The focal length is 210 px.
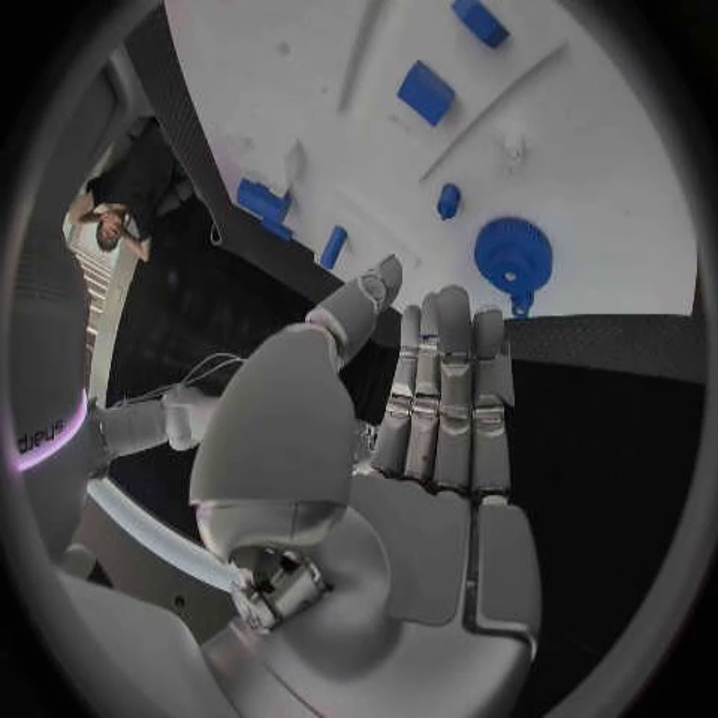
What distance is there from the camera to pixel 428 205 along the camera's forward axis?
13.1cm

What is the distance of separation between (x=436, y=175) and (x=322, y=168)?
99mm

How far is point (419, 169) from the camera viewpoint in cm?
10.8

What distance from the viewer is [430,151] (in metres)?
0.093

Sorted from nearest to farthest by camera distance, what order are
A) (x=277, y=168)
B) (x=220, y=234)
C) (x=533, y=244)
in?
(x=533, y=244), (x=277, y=168), (x=220, y=234)

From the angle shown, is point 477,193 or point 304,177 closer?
point 477,193

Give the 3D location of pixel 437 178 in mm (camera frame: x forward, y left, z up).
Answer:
(108, -50, 96)

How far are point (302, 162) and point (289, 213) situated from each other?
0.319 feet

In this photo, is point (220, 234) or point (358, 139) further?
point (220, 234)

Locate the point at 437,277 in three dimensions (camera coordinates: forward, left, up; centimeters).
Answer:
(20.1, -8.1, 7.0)

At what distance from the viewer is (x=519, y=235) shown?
0.095 meters

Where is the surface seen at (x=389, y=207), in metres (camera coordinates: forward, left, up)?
(0.152, -0.023, 0.103)

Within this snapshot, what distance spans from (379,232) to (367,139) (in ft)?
0.265

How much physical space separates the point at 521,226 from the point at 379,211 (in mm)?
116

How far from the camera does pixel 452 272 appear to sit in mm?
181

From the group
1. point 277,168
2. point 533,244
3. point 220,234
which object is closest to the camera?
point 533,244

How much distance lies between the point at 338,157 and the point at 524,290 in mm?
166

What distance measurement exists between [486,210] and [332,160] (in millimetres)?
121

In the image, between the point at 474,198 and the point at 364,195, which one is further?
the point at 364,195

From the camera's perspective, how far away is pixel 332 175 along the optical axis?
14.9cm

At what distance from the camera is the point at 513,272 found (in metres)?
0.113

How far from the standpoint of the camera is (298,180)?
170 mm

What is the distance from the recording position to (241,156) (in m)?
0.134
